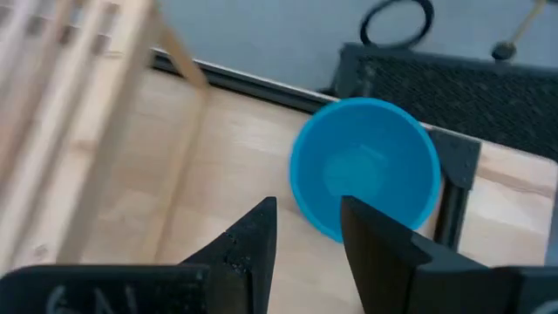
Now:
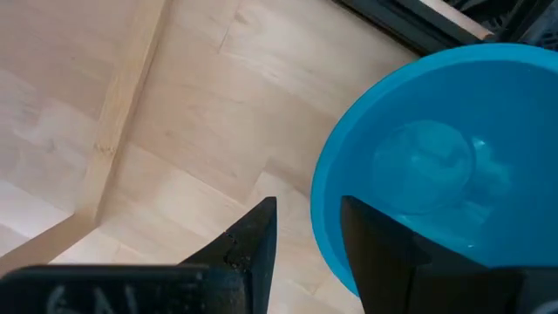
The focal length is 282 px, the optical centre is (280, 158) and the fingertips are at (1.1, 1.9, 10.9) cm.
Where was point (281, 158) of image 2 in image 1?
[272, 192]
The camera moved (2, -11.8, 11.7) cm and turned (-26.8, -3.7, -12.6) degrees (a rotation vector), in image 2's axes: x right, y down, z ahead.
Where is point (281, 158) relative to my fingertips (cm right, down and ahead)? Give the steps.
Match in image 1: (272, 192)
Lens distortion: small
With the camera's turn undone = (272, 192) rotated by (26.8, 3.7, 12.6) degrees = (298, 56)
Parallax in y = 56 - 158 = -102 px
Pixels from centre = 56 - 158 = -102 px
Depth = (focal length * move down - pixels from centre * move ahead) / parallax = (282 * (-11.8) - (-102) * 11.7) / (-102) = (-3327.6 - (-1193.4)) / (-102) = -2134.2 / (-102) = 20.9 cm
Right of the camera = (x - centre x) * depth / focal length = (281 - 280) * 20.9 / 282 = 0.1 cm
Down from the camera = (y - centre y) * depth / focal length = (158 - 158) * 20.9 / 282 = 0.0 cm
From the fingertips = (right, down, depth) - fingertips = (0.1, 0.0, 20.9) - (1.1, 1.9, 10.9) = (-1.0, -1.9, 10.0) cm
Between the fingers? no
